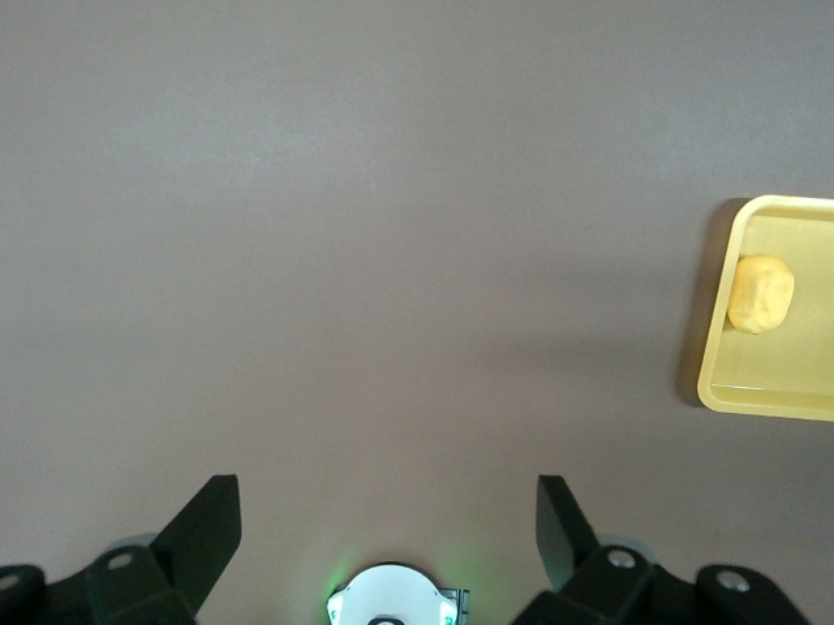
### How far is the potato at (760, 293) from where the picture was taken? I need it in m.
0.57m

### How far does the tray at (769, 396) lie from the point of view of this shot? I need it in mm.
628mm

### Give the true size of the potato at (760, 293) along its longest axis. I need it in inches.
4in

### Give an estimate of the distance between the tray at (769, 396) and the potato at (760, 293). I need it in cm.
15cm

